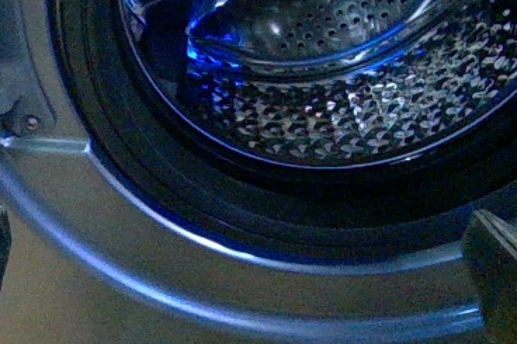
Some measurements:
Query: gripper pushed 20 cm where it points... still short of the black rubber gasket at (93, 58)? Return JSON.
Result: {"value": true}
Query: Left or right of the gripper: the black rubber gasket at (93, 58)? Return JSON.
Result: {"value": "left"}
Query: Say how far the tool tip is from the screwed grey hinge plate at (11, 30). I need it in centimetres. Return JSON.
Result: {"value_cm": 26.5}
